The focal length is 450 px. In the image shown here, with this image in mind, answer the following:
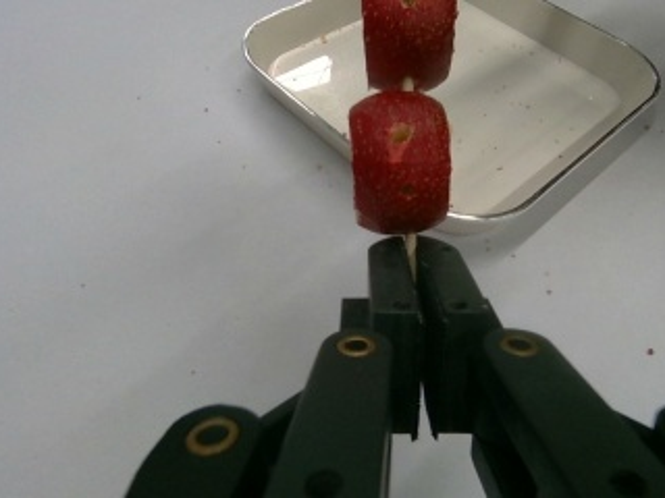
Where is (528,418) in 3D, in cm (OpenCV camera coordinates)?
(2.4, 2.1, 5.3)

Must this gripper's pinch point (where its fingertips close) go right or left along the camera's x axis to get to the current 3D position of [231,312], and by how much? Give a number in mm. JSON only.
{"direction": "left", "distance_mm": 50}

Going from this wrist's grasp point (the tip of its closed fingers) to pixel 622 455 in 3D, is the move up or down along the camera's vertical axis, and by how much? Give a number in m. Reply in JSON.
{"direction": "down", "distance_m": 0.016}

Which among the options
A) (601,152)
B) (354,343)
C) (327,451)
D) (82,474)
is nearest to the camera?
(327,451)

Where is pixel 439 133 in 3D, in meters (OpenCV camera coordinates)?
(0.020, -0.022, 0.084)

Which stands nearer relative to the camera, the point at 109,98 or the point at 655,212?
the point at 655,212

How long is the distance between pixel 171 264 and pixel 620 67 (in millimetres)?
222

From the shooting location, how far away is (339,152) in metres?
0.185

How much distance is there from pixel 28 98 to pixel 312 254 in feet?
0.503

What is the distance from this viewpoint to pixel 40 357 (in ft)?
0.464

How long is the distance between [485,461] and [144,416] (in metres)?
0.101

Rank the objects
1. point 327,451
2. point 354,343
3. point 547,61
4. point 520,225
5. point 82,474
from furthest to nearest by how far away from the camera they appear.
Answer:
point 547,61
point 520,225
point 82,474
point 354,343
point 327,451

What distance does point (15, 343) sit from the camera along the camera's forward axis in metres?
0.144

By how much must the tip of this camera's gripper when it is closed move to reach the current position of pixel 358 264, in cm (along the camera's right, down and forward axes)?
(-0.8, -0.1, 4.8)

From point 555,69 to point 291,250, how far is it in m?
0.168

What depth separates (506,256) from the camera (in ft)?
0.530

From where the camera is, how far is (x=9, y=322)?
0.148m

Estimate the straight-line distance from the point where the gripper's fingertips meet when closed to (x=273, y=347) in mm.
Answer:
54

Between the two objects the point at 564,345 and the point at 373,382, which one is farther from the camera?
the point at 564,345

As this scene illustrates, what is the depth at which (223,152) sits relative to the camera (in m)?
0.190

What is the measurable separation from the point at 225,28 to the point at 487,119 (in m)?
0.145

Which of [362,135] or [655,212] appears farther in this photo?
[655,212]

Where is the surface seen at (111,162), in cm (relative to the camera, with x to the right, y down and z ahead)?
(-8.9, -3.5, 18.7)

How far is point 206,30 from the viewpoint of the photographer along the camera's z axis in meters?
0.239

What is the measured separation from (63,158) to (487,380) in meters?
0.188

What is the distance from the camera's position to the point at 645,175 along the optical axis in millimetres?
185

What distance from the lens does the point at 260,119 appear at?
0.201 m
